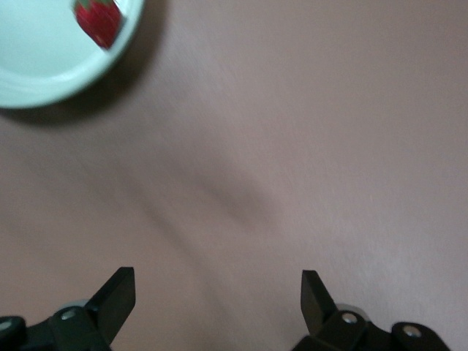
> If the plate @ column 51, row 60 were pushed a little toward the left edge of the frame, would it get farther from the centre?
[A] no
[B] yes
B
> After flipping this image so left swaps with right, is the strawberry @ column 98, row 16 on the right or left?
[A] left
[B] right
B
